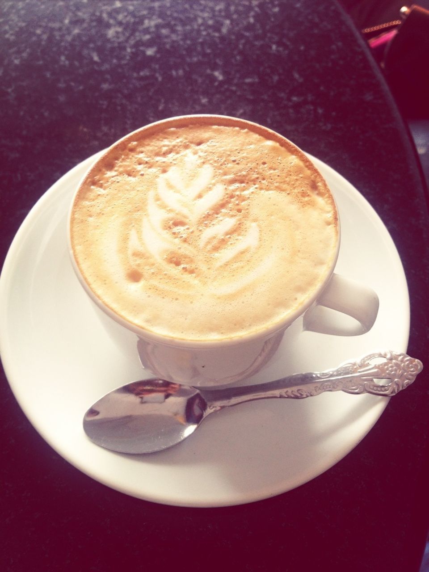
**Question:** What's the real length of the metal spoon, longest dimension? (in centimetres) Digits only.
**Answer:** 12.9

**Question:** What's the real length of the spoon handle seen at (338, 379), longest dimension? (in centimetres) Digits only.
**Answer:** 8.2

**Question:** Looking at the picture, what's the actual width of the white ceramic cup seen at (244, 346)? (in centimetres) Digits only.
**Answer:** 9.4

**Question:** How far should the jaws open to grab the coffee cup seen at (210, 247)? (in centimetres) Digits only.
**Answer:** 9.7

